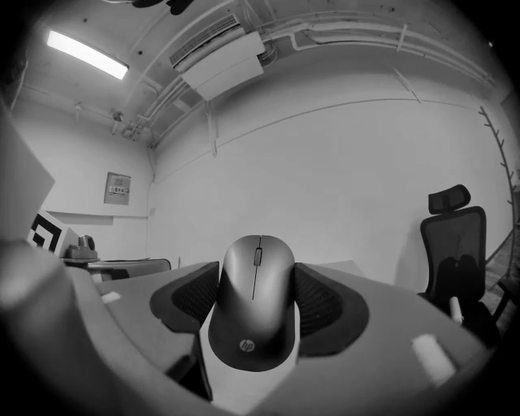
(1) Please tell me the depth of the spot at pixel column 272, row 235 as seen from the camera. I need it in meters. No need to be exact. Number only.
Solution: 0.99
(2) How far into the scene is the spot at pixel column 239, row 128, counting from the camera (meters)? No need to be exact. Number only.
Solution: 1.24
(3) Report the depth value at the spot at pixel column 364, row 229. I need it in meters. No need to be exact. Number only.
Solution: 0.72
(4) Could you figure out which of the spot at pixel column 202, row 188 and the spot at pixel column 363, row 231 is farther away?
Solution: spot at pixel column 202, row 188
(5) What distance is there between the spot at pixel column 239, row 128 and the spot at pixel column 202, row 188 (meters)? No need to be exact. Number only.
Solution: 0.81
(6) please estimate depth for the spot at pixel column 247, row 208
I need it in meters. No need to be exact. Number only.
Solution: 1.10
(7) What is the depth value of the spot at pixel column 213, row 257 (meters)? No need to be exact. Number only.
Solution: 1.20
